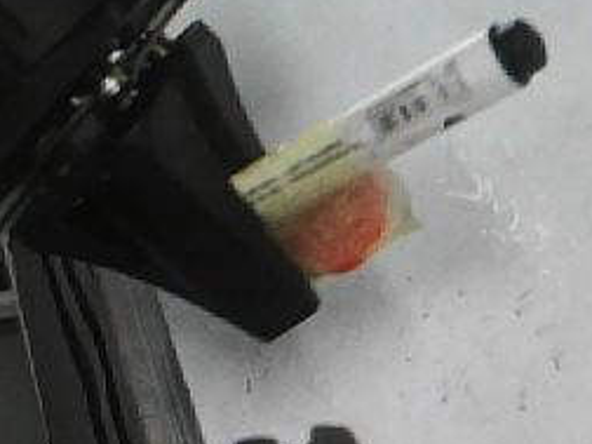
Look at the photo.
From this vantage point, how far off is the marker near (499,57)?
roughly 25.7 centimeters
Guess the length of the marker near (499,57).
roughly 8.0 centimeters
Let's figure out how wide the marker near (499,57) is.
roughly 1.6 centimeters
